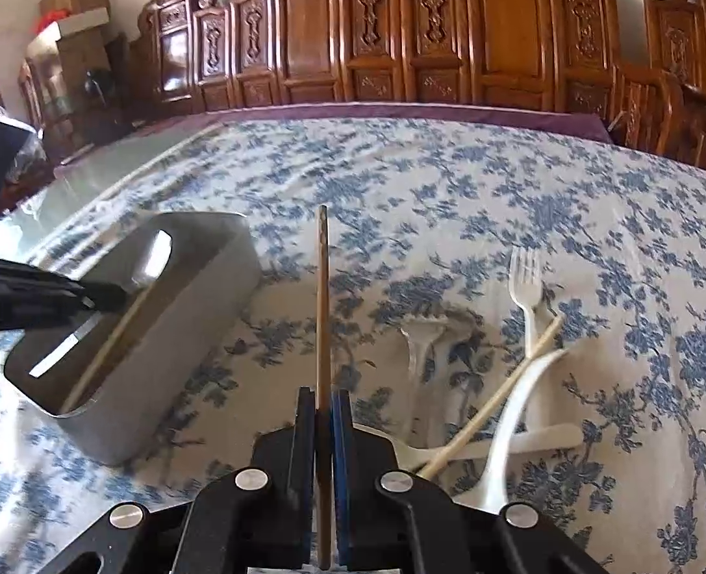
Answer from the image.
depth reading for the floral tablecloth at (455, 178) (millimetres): 443
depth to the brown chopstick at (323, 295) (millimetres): 175
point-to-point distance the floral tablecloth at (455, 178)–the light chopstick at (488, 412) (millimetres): 317
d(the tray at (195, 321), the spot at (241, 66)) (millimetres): 1515
